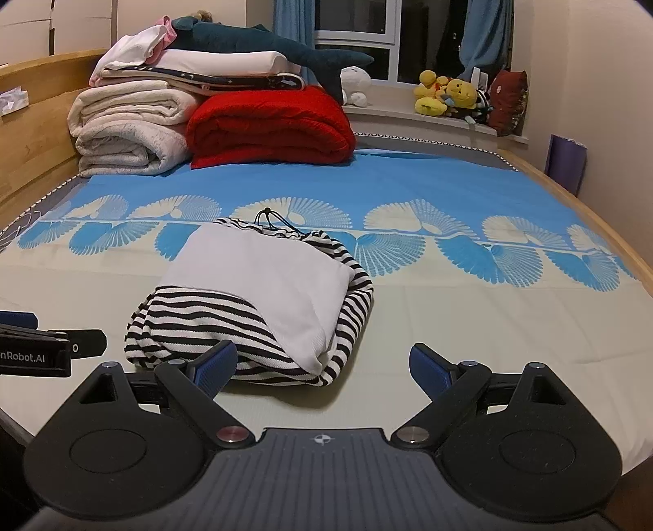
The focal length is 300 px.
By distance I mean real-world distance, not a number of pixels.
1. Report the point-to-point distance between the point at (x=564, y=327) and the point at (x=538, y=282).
0.125 metres.
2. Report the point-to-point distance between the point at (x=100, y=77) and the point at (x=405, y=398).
1.444 metres.
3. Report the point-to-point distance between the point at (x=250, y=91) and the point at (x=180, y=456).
1.107 metres.
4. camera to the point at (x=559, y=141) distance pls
1.025 metres.
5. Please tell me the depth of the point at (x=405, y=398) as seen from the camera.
0.319 metres.
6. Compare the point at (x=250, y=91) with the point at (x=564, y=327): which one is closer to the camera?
The point at (x=564, y=327).
